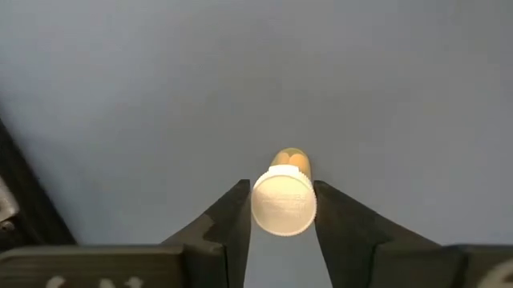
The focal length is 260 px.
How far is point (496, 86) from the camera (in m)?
0.145
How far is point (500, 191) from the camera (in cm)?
15.5
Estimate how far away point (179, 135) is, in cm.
17.0
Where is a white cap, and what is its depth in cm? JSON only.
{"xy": [284, 201], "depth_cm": 9.8}
